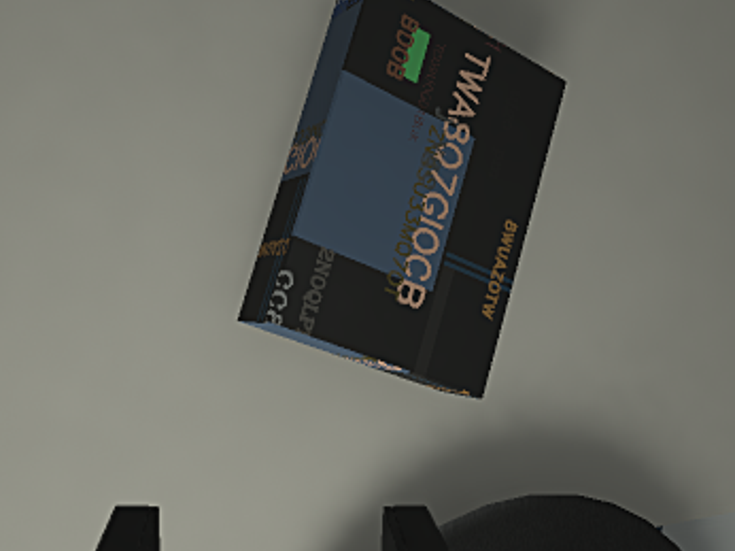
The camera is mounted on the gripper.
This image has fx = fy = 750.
<question>How far away along the pointing direction is the box @ (406, 192) from the gripper fingertips, in centimeters? Tell me briefly.</question>
<answer>11.8 cm ahead.</answer>
<question>After going 10 cm forward, am I still short of the point at (670, 426)?</question>
<answer>yes</answer>
<question>Is the box @ (406, 192) left or right of the gripper, and by how much, in centimeters? Tell me briefly.</question>
<answer>Roughly 4.5 cm right.</answer>
<question>Measure how far the box @ (406, 192) sits above or below the gripper's centerline in the wrist view. Answer in centimeters. Tell me briefly.</question>
<answer>Offset is 5.0 cm up.</answer>
